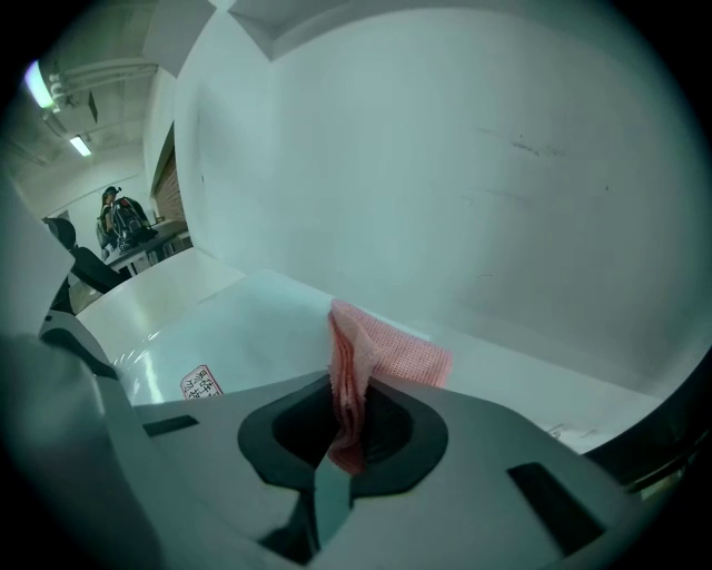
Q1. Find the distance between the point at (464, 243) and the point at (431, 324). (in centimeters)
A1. 19.7 centimeters.

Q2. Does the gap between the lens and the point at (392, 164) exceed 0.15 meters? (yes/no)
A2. Yes.

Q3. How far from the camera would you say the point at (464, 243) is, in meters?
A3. 0.263 meters.

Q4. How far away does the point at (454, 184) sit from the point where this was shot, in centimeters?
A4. 22.9 centimeters.

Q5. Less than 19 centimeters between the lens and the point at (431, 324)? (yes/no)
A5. No.

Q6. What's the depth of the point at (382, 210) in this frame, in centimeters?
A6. 31.1 centimeters.

